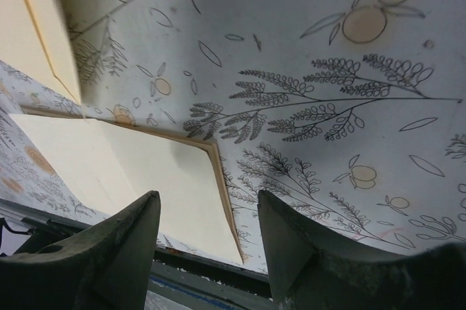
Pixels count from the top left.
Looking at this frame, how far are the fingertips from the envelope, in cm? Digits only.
14.9
